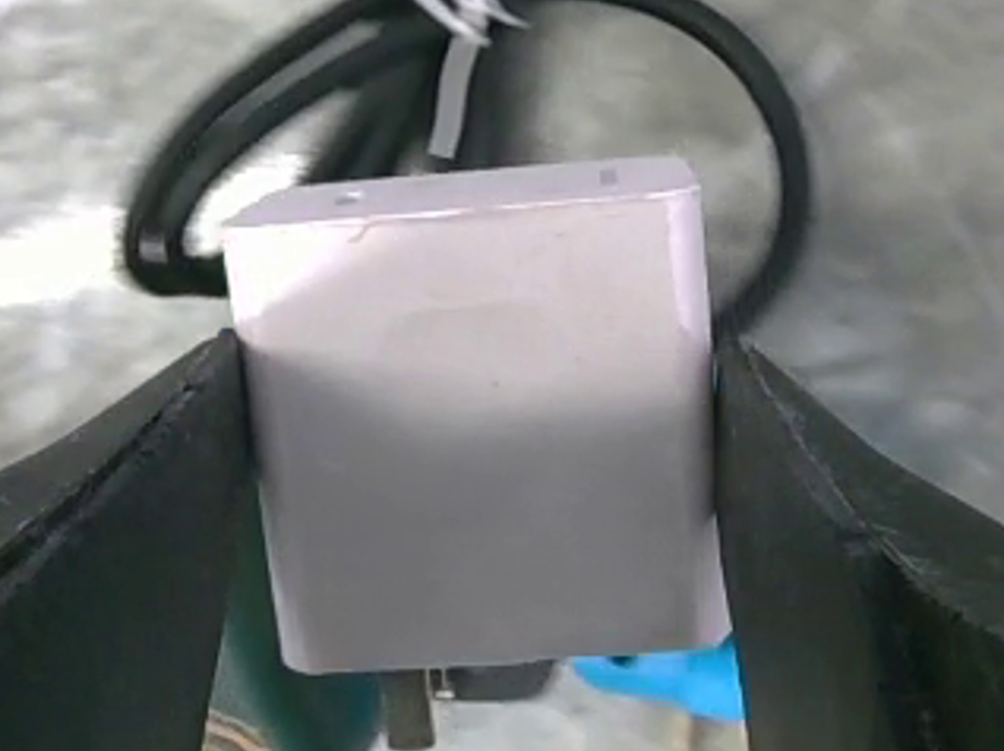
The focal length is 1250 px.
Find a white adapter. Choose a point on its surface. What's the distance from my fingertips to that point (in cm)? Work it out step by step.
Where the fingertips would meet: pixel (477, 374), depth ≈ 14.9 cm
White adapter: pixel (475, 345), depth ≈ 13.7 cm
Ahead = object depth - fingertip depth = 13.7 - 14.9 = -1.2 cm
Right of the fingertips ≈ 0.0 cm
Down from the fingertips ≈ -0.5 cm
Distance = √(ahead² + right² + down²) = √((-1.2)² + 0.0² + (-0.5)²) = 1.3 cm
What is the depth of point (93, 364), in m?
0.276
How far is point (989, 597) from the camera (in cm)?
7.4
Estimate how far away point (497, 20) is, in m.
0.244
